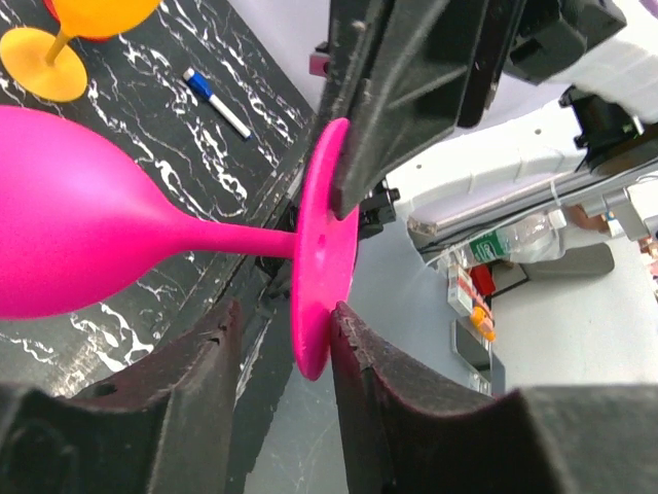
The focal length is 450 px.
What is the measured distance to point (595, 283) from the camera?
2.863 meters

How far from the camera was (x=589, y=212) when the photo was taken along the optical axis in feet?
2.458

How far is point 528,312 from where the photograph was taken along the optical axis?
2967mm

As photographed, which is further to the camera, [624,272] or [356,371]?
[624,272]

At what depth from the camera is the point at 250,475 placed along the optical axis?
412 mm

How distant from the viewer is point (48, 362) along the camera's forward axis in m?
0.310

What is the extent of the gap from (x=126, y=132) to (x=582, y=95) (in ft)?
1.485

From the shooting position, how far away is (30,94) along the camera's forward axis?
36.6 cm

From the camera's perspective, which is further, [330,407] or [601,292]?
[601,292]

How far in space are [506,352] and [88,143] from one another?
118.21 inches

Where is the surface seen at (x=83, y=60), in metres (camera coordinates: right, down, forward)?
(-0.245, -0.187, 0.422)

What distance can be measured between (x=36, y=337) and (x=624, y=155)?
21.27 inches

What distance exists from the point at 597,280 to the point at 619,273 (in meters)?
0.121

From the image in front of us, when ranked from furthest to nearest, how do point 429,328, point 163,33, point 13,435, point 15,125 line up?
point 429,328
point 163,33
point 15,125
point 13,435

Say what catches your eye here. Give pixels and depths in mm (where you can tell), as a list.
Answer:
- orange glass (52, 51)
- pen (217, 103): 545 mm

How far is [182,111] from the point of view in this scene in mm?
504

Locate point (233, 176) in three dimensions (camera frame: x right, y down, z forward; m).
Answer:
(-0.117, -0.086, 0.536)

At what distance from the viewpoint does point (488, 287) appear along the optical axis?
330.8cm
